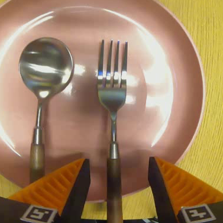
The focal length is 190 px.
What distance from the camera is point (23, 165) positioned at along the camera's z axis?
162 millimetres

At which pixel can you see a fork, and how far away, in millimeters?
(112,101), 164 millimeters

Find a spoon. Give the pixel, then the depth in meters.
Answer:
(44, 72), 0.150 meters

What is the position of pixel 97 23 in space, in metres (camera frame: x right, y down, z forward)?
(-0.014, -0.091, 0.160)

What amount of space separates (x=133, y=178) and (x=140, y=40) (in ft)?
0.488

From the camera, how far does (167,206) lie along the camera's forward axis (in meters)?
0.090

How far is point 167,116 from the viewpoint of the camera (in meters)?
0.180

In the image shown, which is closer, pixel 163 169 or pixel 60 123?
pixel 163 169

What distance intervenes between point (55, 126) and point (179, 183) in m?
0.116

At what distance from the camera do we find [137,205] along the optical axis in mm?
194

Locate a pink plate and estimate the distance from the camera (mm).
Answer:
[153,19], 154 mm

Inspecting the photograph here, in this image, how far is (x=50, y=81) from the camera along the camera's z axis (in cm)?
15.4

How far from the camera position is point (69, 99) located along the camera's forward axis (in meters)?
0.170

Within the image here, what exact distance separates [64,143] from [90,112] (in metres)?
0.041

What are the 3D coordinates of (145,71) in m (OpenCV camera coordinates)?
(0.031, -0.042, 0.174)

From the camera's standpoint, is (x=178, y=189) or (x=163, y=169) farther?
(x=163, y=169)

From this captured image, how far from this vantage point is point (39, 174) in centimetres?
15.1

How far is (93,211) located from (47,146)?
10.1cm

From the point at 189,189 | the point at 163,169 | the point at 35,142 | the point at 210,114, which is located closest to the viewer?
the point at 189,189

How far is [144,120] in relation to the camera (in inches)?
7.07
